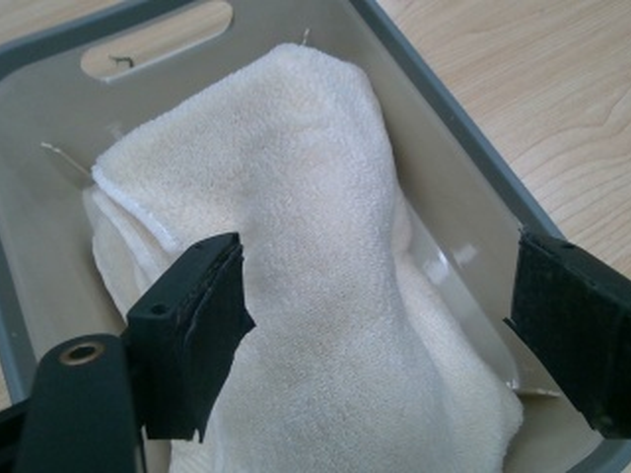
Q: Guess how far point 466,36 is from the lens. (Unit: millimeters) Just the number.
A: 303
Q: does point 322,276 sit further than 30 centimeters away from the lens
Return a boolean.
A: False
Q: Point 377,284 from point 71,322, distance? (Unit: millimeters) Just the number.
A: 139
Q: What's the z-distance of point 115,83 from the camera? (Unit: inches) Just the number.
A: 9.3
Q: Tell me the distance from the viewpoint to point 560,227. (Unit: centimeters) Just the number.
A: 24.8
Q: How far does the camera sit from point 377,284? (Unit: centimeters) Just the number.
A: 14.6
